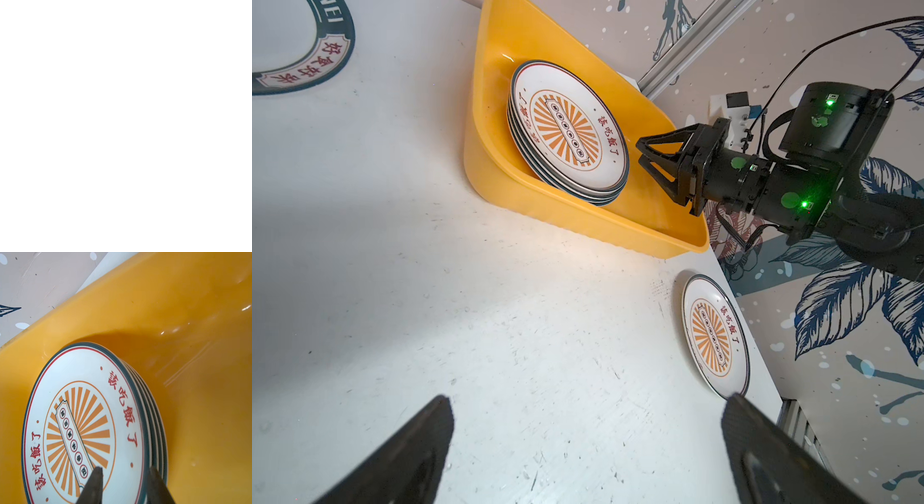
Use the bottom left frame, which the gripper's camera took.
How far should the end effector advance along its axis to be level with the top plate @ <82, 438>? 0.063 meters.
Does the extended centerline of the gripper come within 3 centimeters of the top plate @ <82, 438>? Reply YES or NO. NO.
